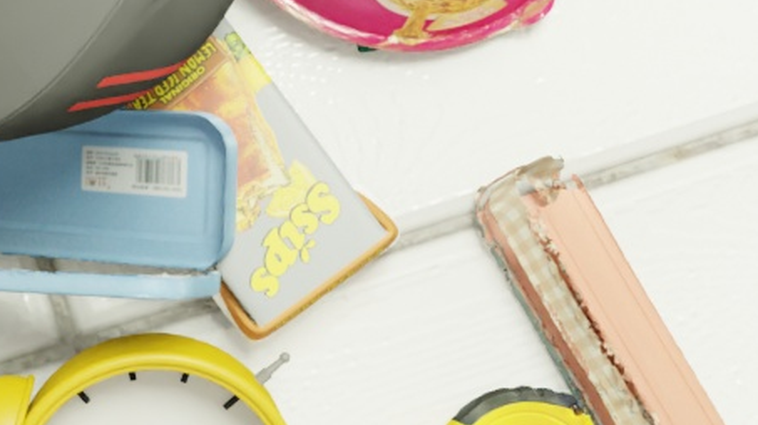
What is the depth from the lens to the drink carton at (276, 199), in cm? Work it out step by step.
Edge pixels: (152, 88), (324, 296)
Real size across the view ≈ 10.8 cm
Size in pixels = √((324 − 152)² + (296 − 88)²) = 270 px
Focal length ≈ 1540 px
Distance from the camera = focal length × real size ÷ size in pixels = 1540 × 10.8 ÷ 270 = 61.6 cm
